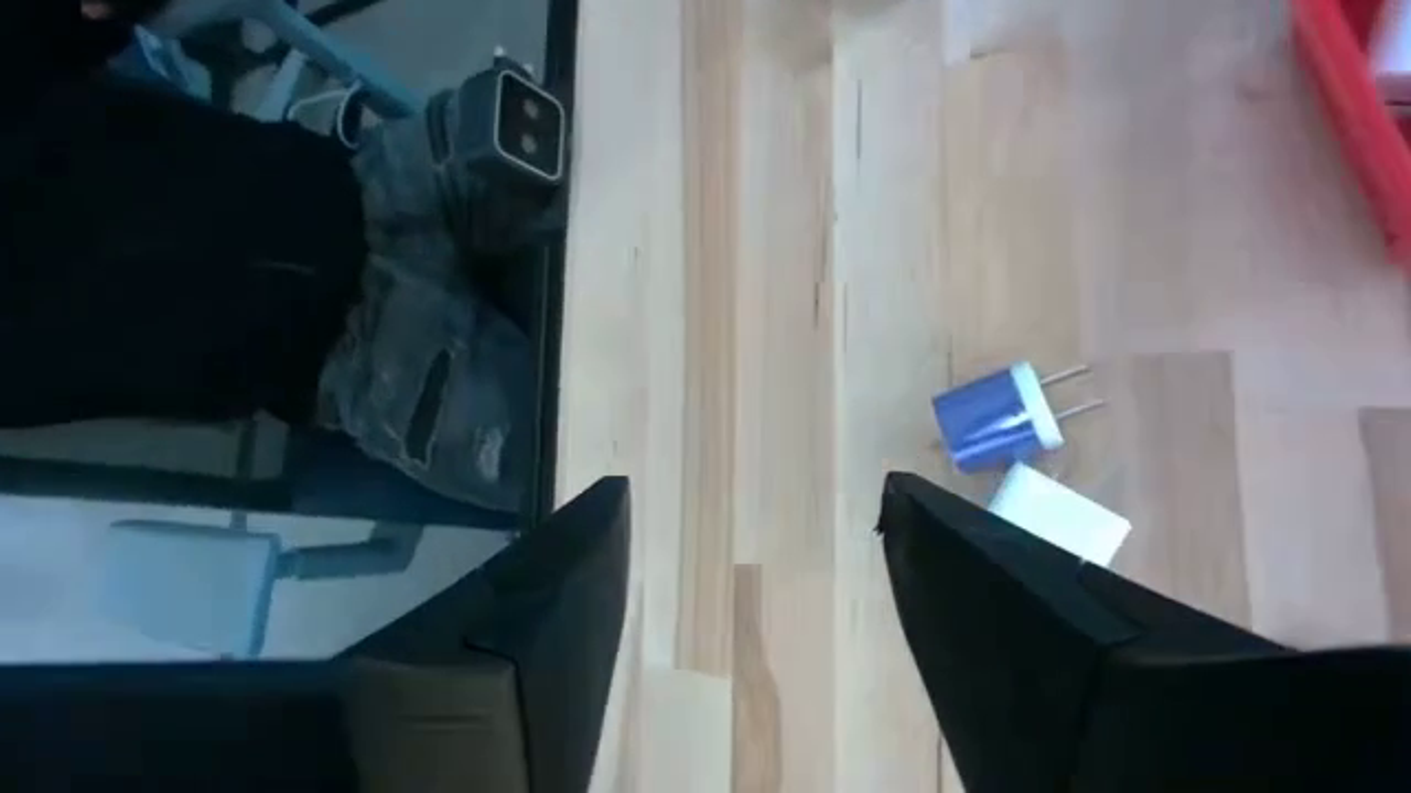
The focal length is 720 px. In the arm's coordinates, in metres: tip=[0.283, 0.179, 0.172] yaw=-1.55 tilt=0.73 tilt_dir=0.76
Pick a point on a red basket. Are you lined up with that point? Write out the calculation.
Red basket: at (1339, 36)
Going straight down, the gripper lands at: (991, 513)
Error right in the picture: about 0.103 m
Error up in the picture: about 0.125 m
Picture right, in the arm's axes = (cos(yaw), sin(yaw)) = (cos(-1.55), sin(-1.55)) = (0.021, -1.000)
Picture up, in the arm's axes = (-sin(yaw), cos(yaw)) = (1.000, 0.021)
Move = error right * picture right + error up * picture up = 0.103 * (0.021, -1.000) + 0.125 * (1.000, 0.021) = (0.127, -0.100) m
New position = tip + move = (0.283, 0.179) + (0.127, -0.100) = (0.410, 0.079) m
Length of the move = sqrt(0.127^2 + (-0.100)^2) = 0.162 m
Lined up (within 0.02 m)? 0.162 >= 0.02, so no
